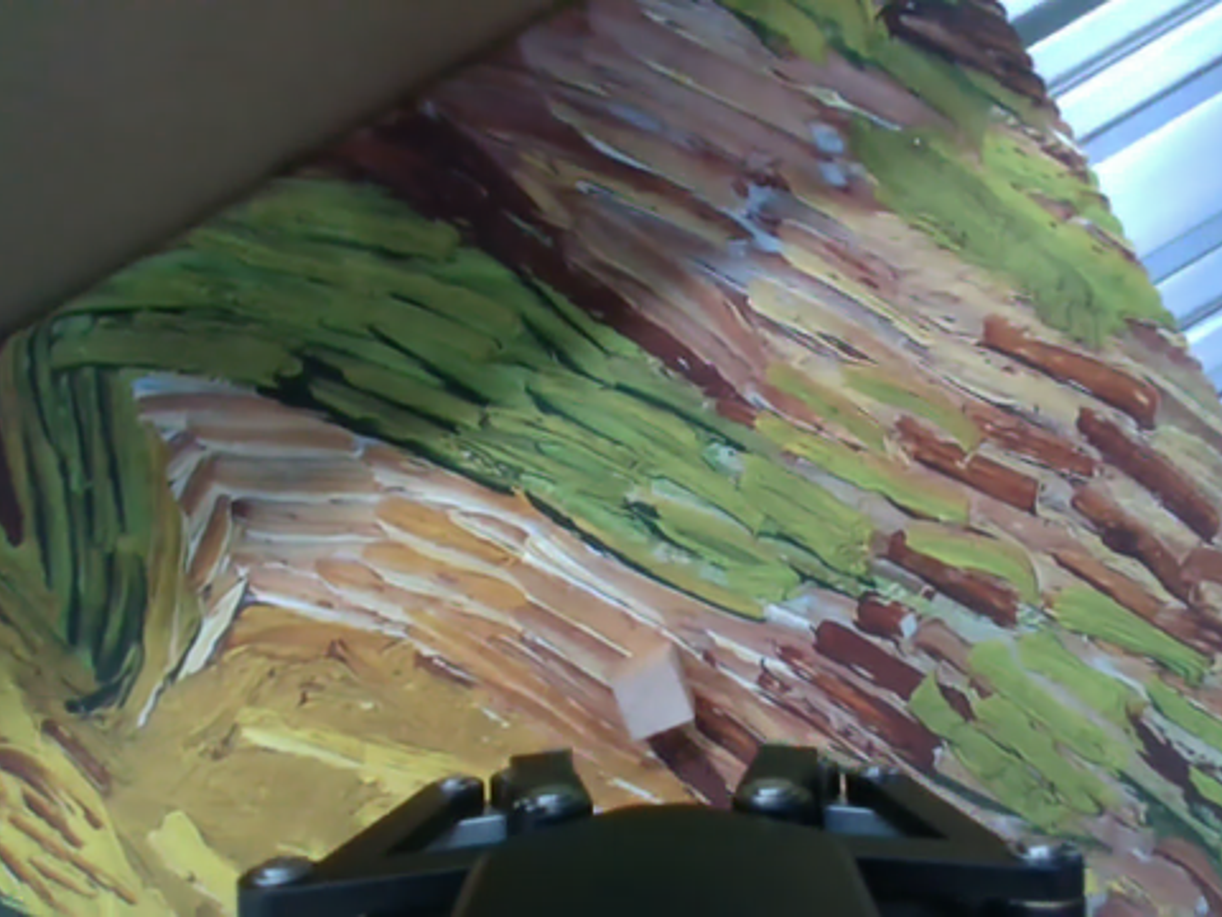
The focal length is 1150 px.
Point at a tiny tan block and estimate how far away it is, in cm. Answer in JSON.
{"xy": [650, 683], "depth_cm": 33.4}
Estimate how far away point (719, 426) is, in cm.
34.6
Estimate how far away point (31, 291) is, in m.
0.34
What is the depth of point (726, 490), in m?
0.35
